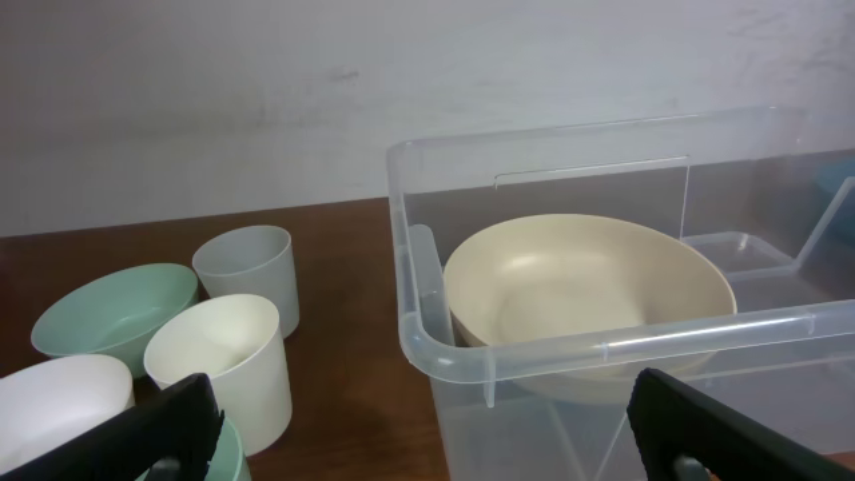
**Question:** Project the fingertip-to-cup @ [218, 341] vector onto the approach axis: how long is it?
**Answer:** 6.4 inches

**Question:** Project the fingertip-to-container @ [702, 175] vector onto the approach axis: how long is it?
**Answer:** 13.3 inches

**Question:** How far across, left or right, is the container @ [702, 175] from the jaws?
**Answer:** right: 10.5 inches

**Question:** Work out how far left or right the cup @ [218, 341] is from the claw.
**Answer:** left: 5.6 inches

